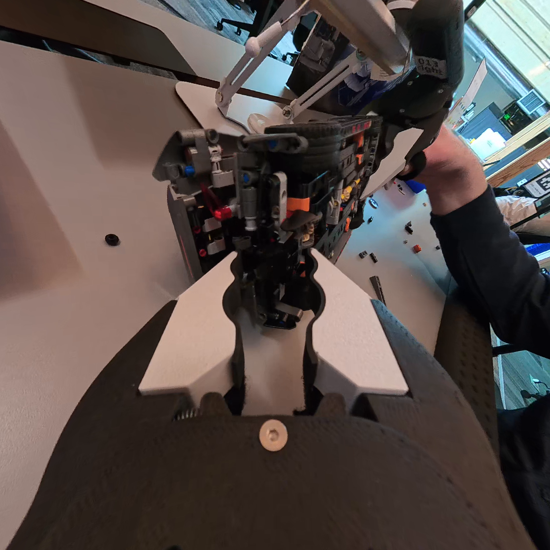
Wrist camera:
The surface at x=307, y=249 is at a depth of 5.3 inches.
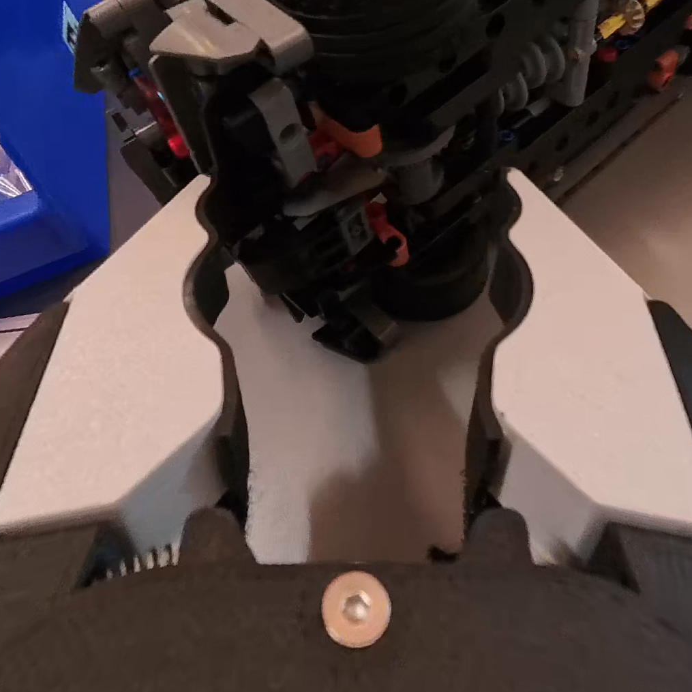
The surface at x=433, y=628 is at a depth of 2.1 inches.
